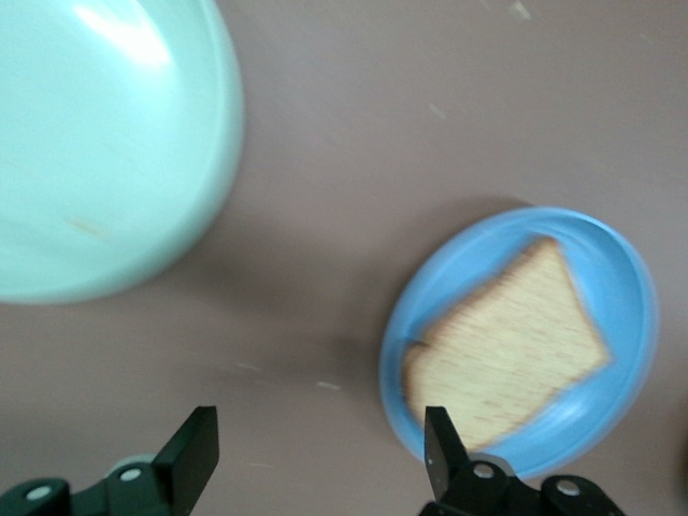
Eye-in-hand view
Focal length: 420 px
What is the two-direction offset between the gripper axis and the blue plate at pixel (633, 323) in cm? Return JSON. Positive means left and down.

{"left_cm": -21.0, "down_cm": -0.9}

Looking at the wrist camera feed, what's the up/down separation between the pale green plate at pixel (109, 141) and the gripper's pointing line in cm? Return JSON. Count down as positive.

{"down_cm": -11.8}

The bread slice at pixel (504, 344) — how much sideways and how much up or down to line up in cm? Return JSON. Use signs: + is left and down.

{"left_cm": -11.0, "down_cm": -0.2}

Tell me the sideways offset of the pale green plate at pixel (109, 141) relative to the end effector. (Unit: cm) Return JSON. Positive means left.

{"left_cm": 10.6}

